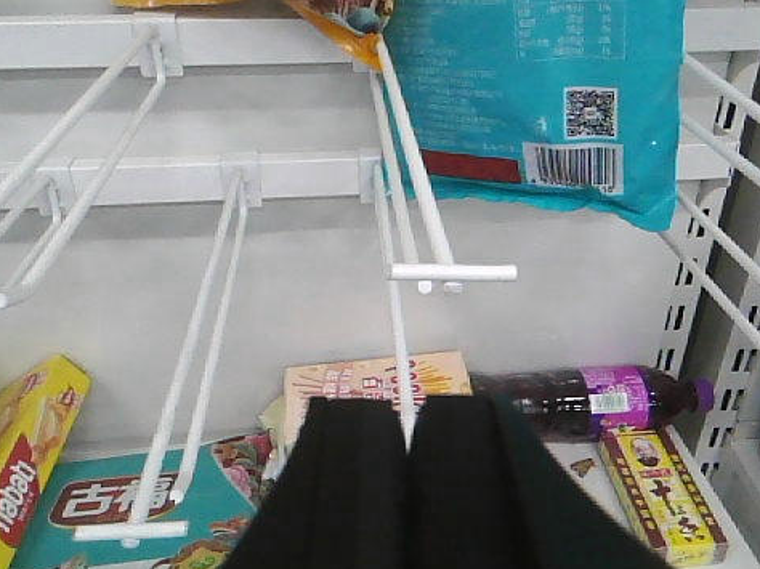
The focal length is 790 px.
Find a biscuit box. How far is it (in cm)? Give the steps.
Position in the image: (667, 510)
Edges: (624, 430), (695, 564)
Apparent size = sqrt((695 - 624)^2 + (564 - 430)^2) = 152 px
Actual size: about 12.2 cm
Depth = focal length * actual size / apparent size = 790 * 12.2 / 152 = 63.4 cm
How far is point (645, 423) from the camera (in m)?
0.675
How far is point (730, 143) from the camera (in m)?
0.603
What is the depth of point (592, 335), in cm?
69.3
